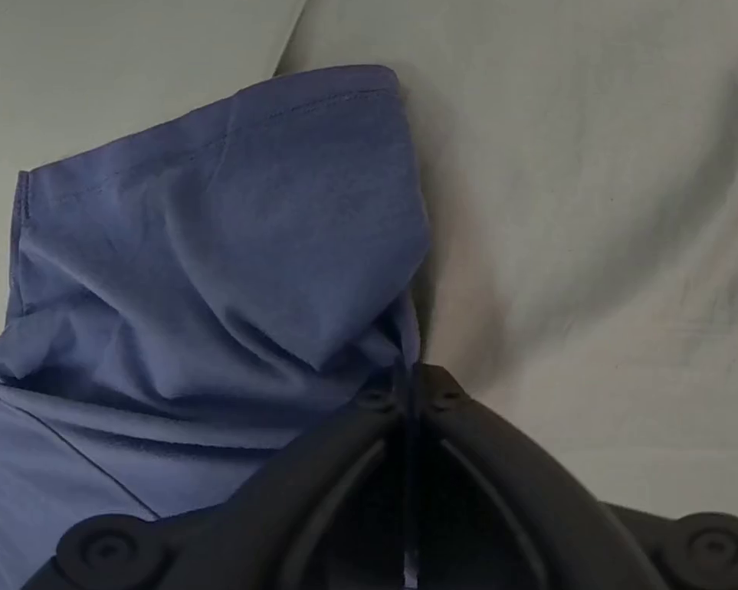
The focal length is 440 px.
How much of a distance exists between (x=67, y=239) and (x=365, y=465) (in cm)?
15.7

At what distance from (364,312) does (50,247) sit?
5.42 inches

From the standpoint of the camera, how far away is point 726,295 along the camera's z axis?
4.19 inches

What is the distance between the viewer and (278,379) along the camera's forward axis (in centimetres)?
14.3

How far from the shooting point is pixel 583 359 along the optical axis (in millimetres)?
114

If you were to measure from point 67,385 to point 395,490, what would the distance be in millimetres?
159

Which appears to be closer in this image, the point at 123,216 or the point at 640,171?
the point at 640,171

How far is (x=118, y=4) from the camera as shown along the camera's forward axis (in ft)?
0.543

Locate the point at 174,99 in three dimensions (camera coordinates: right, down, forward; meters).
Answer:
(-0.078, -0.072, 0.148)

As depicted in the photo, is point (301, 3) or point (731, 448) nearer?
point (731, 448)

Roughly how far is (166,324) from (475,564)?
126 millimetres

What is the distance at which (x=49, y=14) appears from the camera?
0.179m

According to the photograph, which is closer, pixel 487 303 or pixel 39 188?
pixel 487 303

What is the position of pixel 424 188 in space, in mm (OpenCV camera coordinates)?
(16, -32, 127)

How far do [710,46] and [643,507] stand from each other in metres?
0.167

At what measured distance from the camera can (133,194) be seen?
5.96 inches

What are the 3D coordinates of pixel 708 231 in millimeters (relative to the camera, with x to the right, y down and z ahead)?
(107, -14, 109)

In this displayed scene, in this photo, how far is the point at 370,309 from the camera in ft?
0.433

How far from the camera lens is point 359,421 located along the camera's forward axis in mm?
88

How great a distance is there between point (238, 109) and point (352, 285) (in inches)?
2.97

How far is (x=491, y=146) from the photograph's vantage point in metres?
0.125
